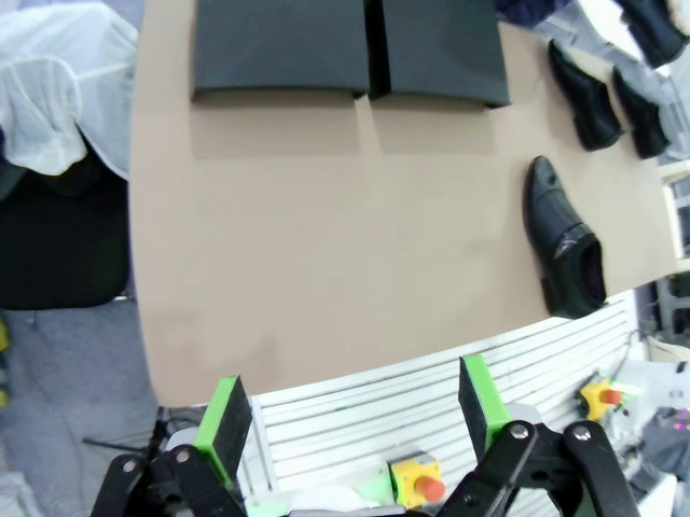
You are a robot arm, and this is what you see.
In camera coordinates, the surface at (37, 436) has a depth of 960 mm.
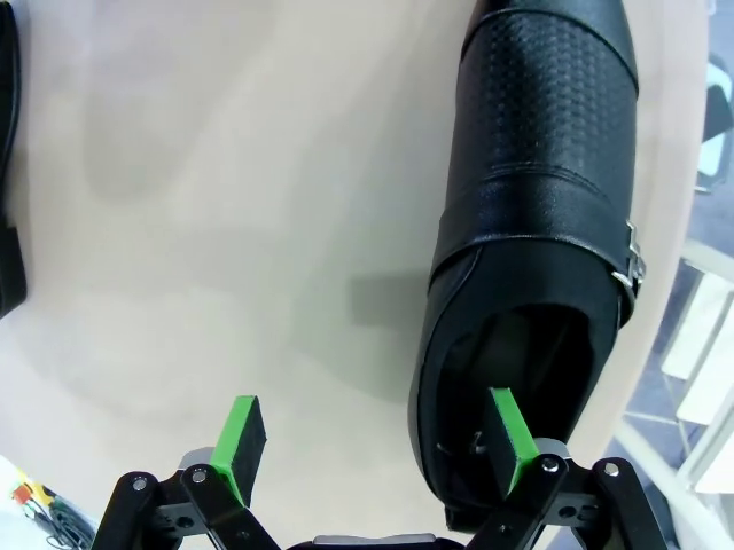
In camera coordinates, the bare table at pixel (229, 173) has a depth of 217 mm.
